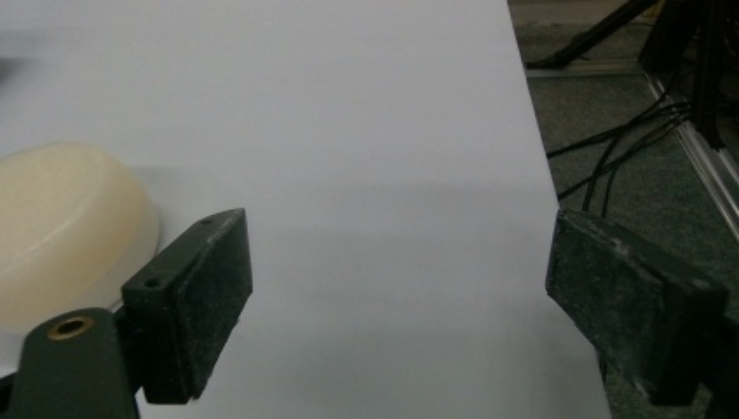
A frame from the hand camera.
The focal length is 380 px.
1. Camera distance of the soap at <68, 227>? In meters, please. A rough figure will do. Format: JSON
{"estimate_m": 0.11}
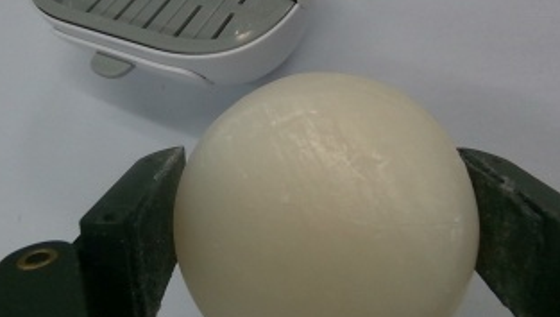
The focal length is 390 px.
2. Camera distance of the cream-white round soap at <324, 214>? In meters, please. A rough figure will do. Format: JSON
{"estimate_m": 0.08}
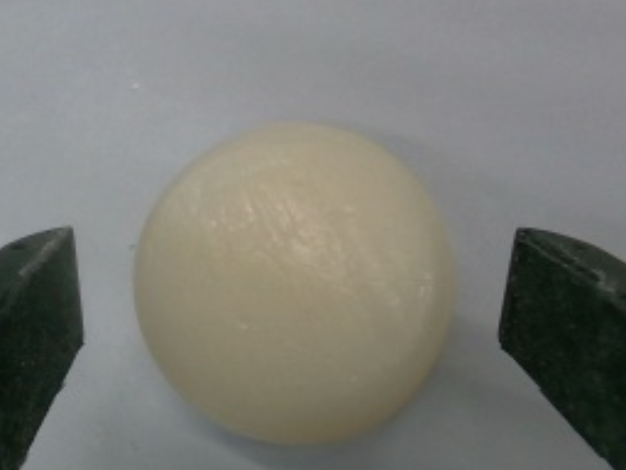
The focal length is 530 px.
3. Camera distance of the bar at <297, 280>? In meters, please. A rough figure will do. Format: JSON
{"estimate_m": 0.10}
